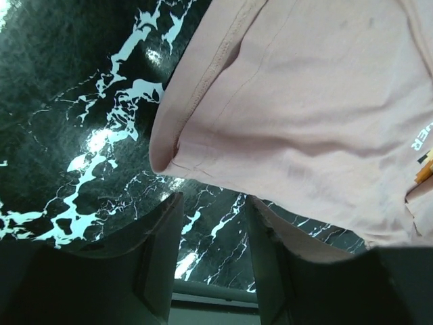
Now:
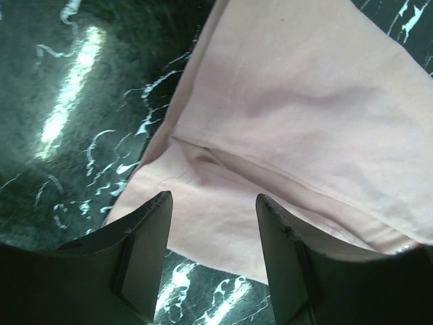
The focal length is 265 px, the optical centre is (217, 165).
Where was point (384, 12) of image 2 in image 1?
out of view
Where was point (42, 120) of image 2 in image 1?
out of view
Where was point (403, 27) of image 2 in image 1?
out of view
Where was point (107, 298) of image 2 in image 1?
on the gripper
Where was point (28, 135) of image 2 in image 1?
out of view
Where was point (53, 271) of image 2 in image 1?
on the gripper
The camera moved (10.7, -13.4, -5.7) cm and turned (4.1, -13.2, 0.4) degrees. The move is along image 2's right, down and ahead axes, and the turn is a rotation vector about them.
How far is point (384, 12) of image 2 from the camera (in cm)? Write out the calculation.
In image 1: out of view, so can't triangulate
Depth ≈ 18.2 cm
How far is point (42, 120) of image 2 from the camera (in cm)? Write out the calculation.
In image 1: out of view, so can't triangulate
Depth ≈ 16.7 cm
